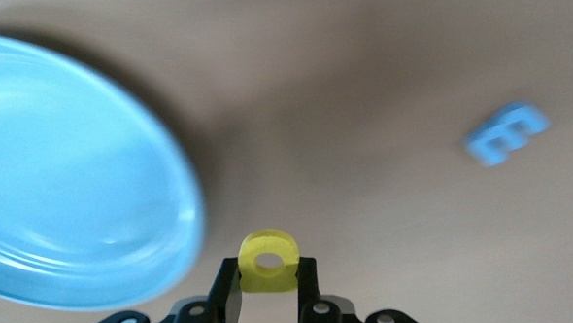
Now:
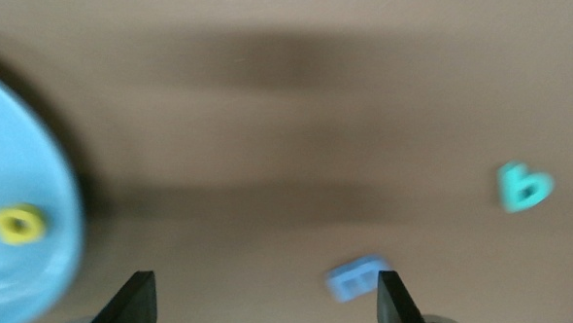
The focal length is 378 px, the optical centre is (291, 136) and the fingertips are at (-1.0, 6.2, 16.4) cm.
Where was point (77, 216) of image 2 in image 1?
[187, 174]
